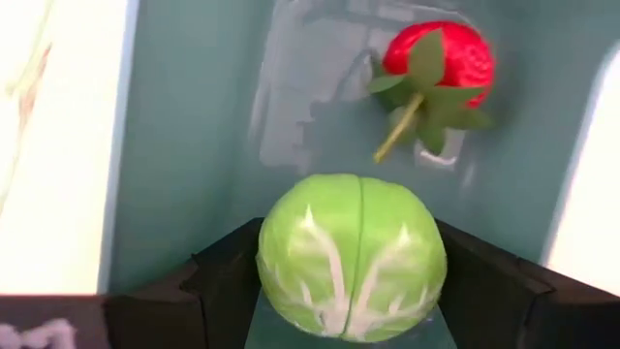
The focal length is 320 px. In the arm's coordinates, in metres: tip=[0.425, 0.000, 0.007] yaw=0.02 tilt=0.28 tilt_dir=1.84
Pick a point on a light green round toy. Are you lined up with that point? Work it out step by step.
Light green round toy: pixel (351, 254)
Where the gripper would land: (341, 229)
Error right in the picture: about 0.002 m
Error up in the picture: about 0.004 m
Picture right, in the arm's axes = (cos(yaw), sin(yaw)) = (cos(0.02), sin(0.02)) = (1.000, 0.020)
Picture up, in the arm's axes = (-sin(yaw), cos(yaw)) = (-0.020, 1.000)
Move = error right * picture right + error up * picture up = 0.002 * (1.000, 0.020) + 0.004 * (-0.020, 1.000) = (0.002, 0.004) m
New position = tip + move = (0.425, 0.000) + (0.002, 0.004) = (0.427, 0.004) m
Length of the move = sqrt(0.002^2 + 0.004^2) = 0.004 m
Lined up (within 0.02 m)? 0.004 < 0.02, so yes
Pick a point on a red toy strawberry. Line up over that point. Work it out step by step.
Red toy strawberry: pixel (441, 59)
Where the gripper would land: (341, 229)
Error right in the picture: about 0.031 m
Error up in the picture: about 0.056 m
Picture right, in the arm's axes = (cos(yaw), sin(yaw)) = (cos(0.02), sin(0.02)) = (1.000, 0.020)
Picture up, in the arm's axes = (-sin(yaw), cos(yaw)) = (-0.020, 1.000)
Move = error right * picture right + error up * picture up = 0.031 * (1.000, 0.020) + 0.056 * (-0.020, 1.000) = (0.030, 0.057) m
New position = tip + move = (0.425, 0.000) + (0.030, 0.057) = (0.455, 0.057) m
Length of the move = sqrt(0.030^2 + 0.057^2) = 0.064 m
Lined up already (within 0.02 m)? 0.064 >= 0.02, so no
